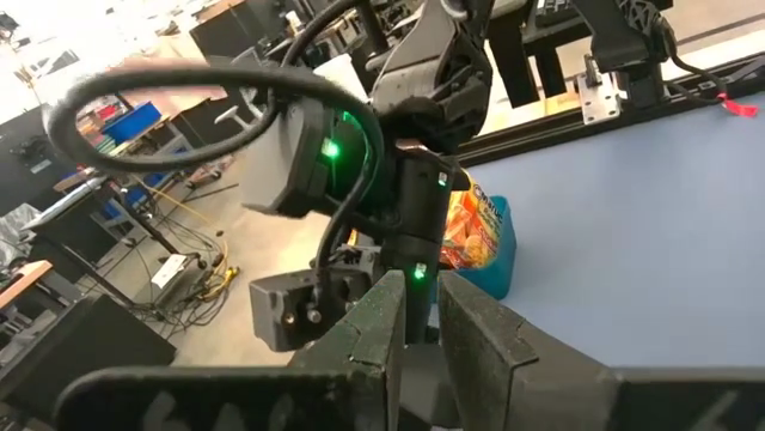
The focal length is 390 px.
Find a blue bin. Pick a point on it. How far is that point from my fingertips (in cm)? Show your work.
Where the fingertips would meet: at (421, 287), depth ≈ 11.0 cm
Blue bin: at (128, 126), depth ≈ 397.5 cm
Forward = object depth - fingertip depth = 397.5 - 11.0 = 386.5 cm
Right of the fingertips ≈ -267.4 cm
Down from the fingertips ≈ -98.1 cm
Straight-line distance = sqrt(forward^2 + right^2 + down^2) = sqrt(386.5^2 + (-267.4)^2 + (-98.1)^2) = 480.1 cm
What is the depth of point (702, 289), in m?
0.355
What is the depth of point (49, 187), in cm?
244.9
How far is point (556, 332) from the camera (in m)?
0.393
